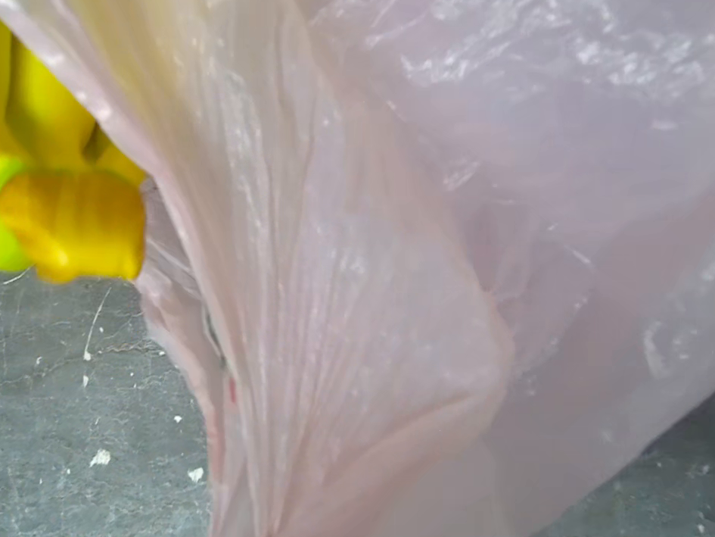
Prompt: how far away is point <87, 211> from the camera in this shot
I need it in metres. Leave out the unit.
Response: 0.106

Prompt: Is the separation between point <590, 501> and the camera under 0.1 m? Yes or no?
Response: no

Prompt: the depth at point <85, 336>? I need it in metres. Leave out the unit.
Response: 0.256

